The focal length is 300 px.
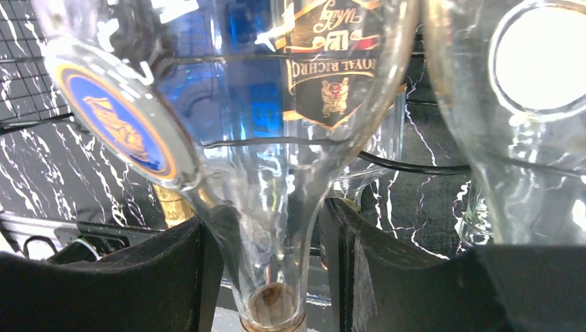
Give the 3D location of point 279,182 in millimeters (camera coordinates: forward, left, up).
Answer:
(95, 4, -4)

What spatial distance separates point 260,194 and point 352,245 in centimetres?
3.2

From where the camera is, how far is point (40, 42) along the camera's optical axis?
344mm

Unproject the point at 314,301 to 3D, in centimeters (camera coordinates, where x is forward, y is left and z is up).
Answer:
(34.7, -2.5, -15.4)

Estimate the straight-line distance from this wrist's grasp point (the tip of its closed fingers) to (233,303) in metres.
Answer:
0.327

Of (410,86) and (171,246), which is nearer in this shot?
(171,246)

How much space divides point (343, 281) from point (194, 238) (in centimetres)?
4.7

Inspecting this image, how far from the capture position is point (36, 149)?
17.74 inches

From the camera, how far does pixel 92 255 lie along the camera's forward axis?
0.491 meters

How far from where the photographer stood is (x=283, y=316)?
120 mm

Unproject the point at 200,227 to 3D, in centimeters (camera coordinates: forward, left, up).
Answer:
(10.0, 3.1, -1.9)

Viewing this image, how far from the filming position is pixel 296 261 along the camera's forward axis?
113 millimetres

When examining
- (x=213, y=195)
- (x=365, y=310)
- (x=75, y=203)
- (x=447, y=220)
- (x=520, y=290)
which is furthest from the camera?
(x=75, y=203)

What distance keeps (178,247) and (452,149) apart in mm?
204

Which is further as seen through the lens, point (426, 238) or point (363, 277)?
point (426, 238)

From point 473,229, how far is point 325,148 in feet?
0.673

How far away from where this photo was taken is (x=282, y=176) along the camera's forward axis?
94mm

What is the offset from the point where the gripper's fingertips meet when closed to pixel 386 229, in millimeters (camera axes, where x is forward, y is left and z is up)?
(121, -92, -37)

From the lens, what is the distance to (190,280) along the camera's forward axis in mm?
81

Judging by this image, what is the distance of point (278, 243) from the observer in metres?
0.106

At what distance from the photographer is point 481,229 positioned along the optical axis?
0.235 metres

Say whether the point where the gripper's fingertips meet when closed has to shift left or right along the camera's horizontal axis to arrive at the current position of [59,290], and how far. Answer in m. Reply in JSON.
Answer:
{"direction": "left", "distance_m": 0.023}

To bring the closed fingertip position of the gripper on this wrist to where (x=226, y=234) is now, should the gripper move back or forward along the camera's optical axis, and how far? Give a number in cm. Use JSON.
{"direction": "back", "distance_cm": 4.6}

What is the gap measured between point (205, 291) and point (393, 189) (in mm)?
192

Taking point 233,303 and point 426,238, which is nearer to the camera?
point 426,238

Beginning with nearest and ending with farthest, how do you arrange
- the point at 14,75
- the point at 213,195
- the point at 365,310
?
the point at 365,310 < the point at 213,195 < the point at 14,75

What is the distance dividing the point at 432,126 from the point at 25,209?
710 millimetres
